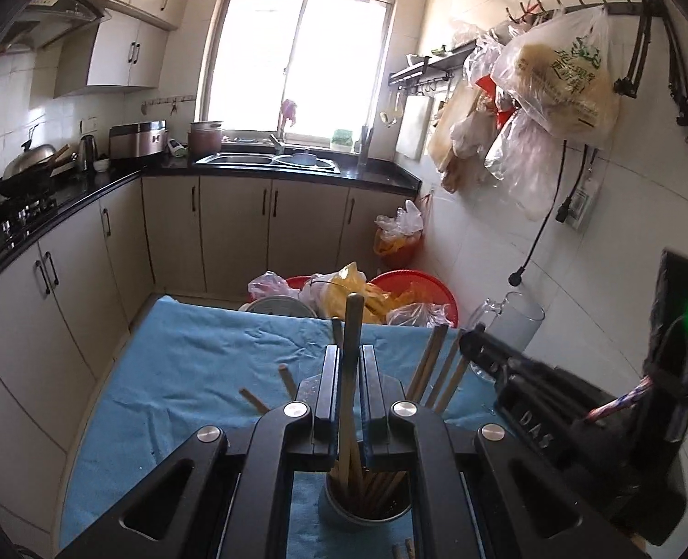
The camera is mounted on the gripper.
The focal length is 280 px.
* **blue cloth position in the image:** x=191, y=365
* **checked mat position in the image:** not visible
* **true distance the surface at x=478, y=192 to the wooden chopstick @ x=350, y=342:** 890 mm
